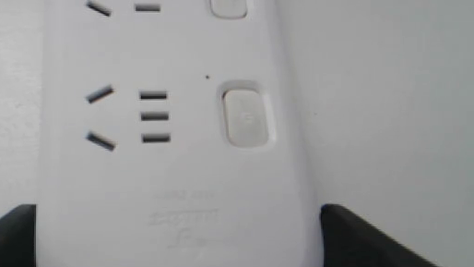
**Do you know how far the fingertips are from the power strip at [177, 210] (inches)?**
0.5

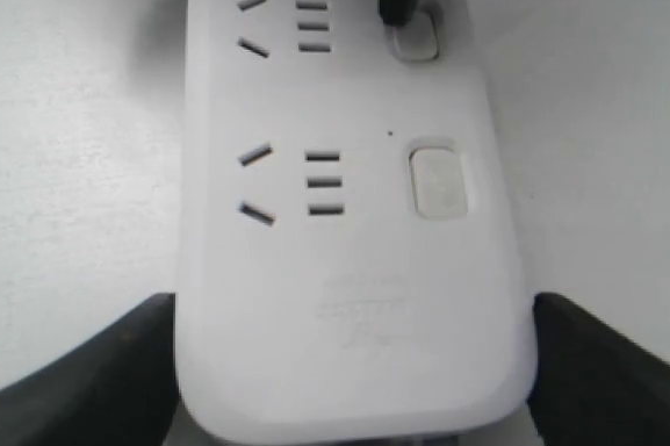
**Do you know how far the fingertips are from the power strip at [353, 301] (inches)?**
0.5

